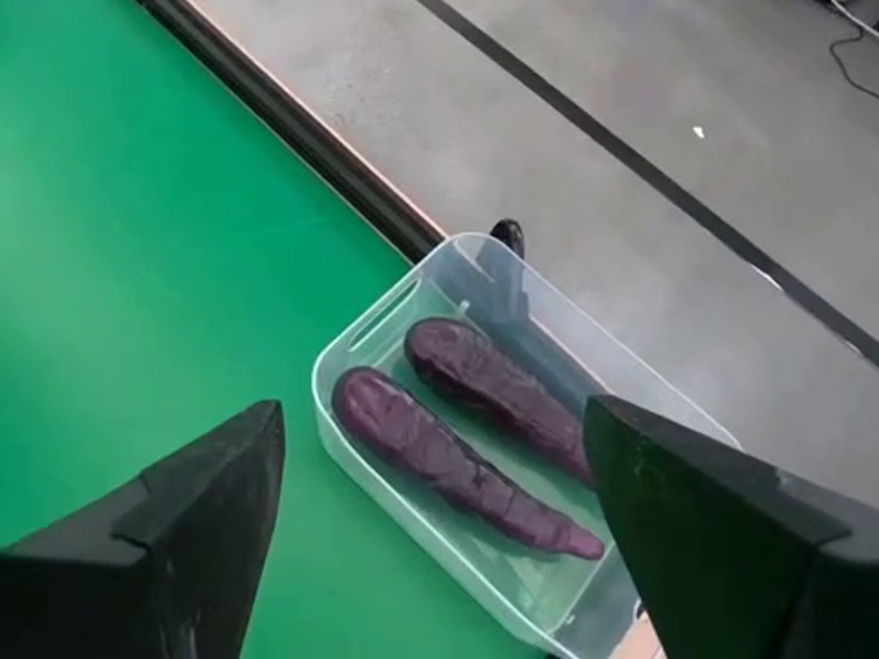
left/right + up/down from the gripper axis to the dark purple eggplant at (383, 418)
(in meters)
left by 0.003m / down by 0.098m
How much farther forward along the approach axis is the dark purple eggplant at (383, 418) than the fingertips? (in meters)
0.181m
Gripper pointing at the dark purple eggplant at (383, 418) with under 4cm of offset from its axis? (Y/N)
N
